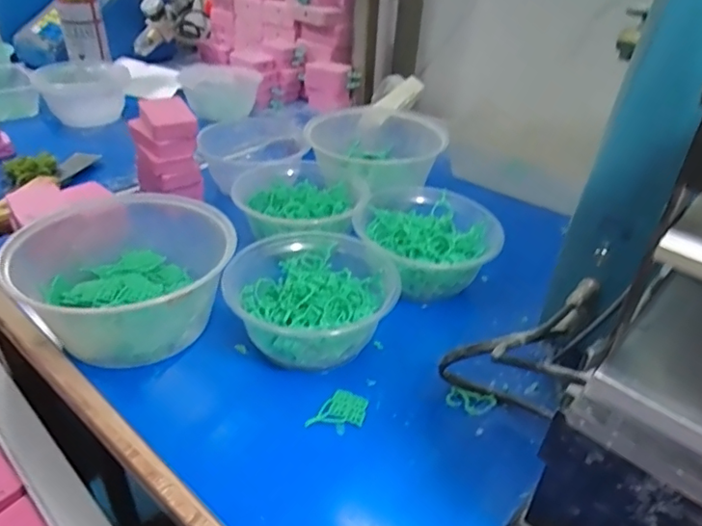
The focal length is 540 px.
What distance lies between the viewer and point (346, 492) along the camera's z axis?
1.120 ft

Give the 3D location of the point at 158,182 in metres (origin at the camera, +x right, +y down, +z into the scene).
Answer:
(-0.201, -0.084, 0.566)

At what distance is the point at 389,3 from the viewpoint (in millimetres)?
882

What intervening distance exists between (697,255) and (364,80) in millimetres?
790

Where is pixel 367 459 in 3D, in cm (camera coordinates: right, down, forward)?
(1.1, 13.0, 36.0)

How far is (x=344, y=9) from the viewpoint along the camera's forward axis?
885 mm

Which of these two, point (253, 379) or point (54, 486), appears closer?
point (253, 379)

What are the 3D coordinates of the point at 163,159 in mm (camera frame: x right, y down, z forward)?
(-195, -108, 564)

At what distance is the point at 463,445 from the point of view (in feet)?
1.22

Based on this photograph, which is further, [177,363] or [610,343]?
[177,363]

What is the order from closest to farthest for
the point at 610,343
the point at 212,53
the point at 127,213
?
the point at 610,343 → the point at 127,213 → the point at 212,53

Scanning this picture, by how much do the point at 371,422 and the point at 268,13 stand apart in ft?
2.81

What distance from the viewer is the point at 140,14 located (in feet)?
3.44

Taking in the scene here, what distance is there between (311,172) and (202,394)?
0.30 m

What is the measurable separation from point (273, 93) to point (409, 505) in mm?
760

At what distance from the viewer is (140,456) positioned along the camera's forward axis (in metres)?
0.35

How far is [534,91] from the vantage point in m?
0.85

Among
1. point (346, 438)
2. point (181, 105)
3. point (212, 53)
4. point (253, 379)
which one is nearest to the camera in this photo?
point (346, 438)

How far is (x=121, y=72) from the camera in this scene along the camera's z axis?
86.7 cm

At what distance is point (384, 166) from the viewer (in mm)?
620

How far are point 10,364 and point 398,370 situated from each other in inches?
17.54

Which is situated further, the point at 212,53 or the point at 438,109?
the point at 212,53

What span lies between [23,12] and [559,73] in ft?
3.29
